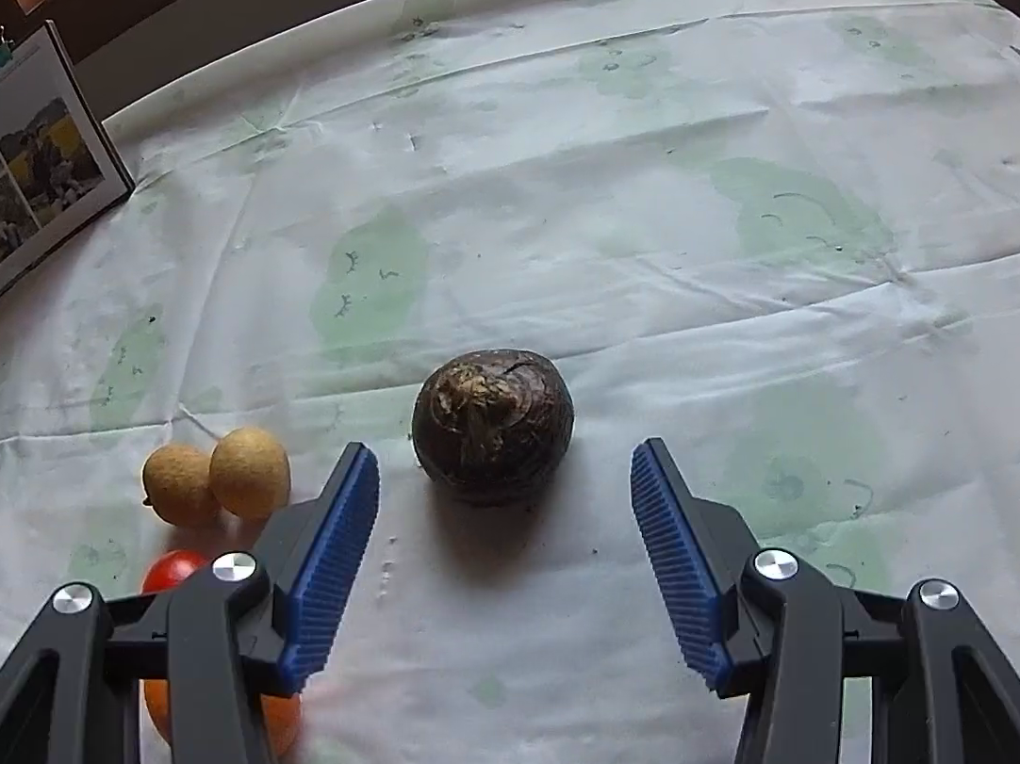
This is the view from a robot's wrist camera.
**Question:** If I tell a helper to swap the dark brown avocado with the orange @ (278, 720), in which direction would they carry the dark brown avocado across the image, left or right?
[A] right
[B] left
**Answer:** [B]

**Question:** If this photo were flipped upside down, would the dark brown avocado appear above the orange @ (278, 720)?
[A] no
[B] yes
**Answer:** [A]

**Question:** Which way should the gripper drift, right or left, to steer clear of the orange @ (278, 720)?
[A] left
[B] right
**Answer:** [B]

